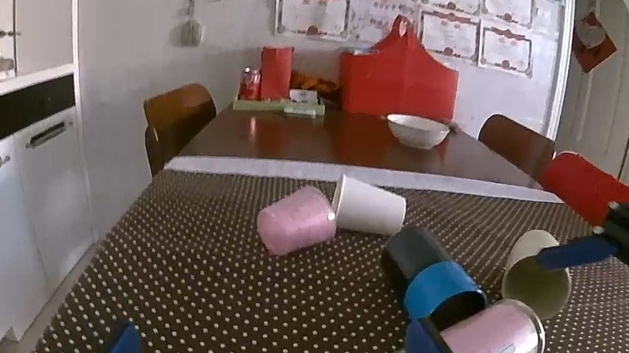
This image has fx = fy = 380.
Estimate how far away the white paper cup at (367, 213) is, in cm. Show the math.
Real span ≈ 6.0 cm
Endpoints: (363, 232), (374, 186)
Span in the image = sqrt((374 - 363)^2 + (232 - 186)^2) = 47 px
Distance from the camera = focal length * real span / span in the image = 380 * 6.0 / 47 = 48.5 cm
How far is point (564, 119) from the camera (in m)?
1.97
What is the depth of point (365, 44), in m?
1.31
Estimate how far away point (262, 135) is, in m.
0.90
